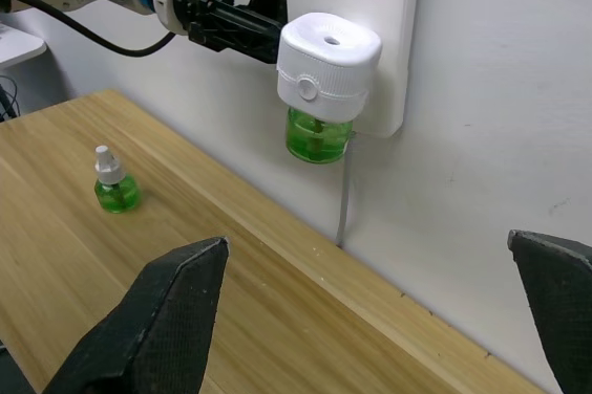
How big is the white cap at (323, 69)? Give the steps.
True span ~ 6.6 cm
Endpoints: (310, 115), (338, 17)
Span in the image = sqrt((338 - 310)**2 + (115 - 17)**2) = 102 px
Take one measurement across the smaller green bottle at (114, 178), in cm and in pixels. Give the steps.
True span ~ 3.6 cm
Endpoints: (95, 188), (125, 173)
Span in the image = sqrt((125 - 95)**2 + (188 - 173)**2) = 34 px
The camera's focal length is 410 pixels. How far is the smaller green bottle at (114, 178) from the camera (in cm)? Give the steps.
Distance from the camera = focal length * true span / span in the image = 410 * 3.6 / 34 = 43.4 cm
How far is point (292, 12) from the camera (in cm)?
28.7
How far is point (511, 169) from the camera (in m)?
0.287
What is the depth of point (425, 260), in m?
0.399
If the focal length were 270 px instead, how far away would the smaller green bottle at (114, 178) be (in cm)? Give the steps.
Distance from the camera = focal length * true span / span in the image = 270 * 3.6 / 34 = 28.6 cm
